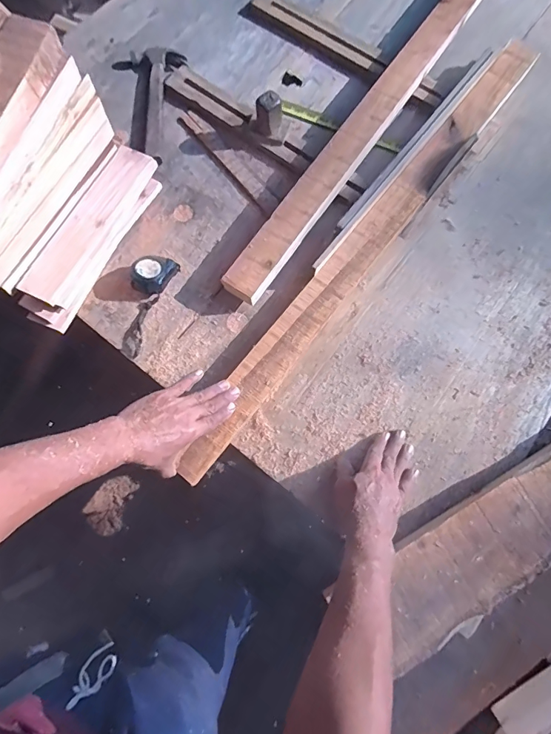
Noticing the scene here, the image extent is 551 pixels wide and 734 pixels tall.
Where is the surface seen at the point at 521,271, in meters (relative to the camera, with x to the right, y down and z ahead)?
(0.420, -0.162, 0.712)

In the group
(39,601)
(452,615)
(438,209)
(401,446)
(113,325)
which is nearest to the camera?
(452,615)

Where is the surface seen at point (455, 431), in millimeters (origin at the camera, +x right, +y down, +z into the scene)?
(270, 97, 626)

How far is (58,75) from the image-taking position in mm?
558

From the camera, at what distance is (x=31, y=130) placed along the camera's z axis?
53.9 cm

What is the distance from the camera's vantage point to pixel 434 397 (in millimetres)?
640

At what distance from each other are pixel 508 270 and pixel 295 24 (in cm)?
67.6

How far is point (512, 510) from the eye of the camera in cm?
55.8

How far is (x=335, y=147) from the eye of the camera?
72.1 cm

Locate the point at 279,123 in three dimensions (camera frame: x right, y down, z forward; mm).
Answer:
(7, -437, 750)

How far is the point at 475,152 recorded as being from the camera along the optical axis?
2.579ft

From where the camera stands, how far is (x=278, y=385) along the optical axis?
643 millimetres

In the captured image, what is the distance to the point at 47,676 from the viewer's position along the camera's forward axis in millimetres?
469

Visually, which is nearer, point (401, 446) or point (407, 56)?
point (401, 446)

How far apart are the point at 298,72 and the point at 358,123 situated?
0.225 metres

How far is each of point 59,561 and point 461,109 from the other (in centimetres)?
147.8

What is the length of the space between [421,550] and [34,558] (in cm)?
113.9

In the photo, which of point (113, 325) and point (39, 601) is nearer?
point (113, 325)

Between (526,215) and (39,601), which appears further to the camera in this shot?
(39,601)

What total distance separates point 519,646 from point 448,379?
0.431m

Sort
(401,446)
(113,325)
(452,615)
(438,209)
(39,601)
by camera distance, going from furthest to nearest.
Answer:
1. (39,601)
2. (438,209)
3. (113,325)
4. (401,446)
5. (452,615)

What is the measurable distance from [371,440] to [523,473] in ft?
0.683

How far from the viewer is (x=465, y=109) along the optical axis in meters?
0.769
